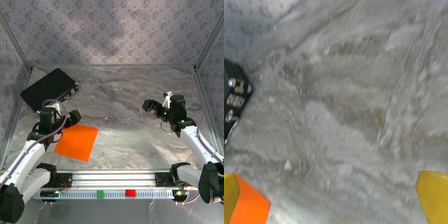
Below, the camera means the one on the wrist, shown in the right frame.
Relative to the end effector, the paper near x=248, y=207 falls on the left.
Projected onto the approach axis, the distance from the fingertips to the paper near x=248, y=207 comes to 0.203m.
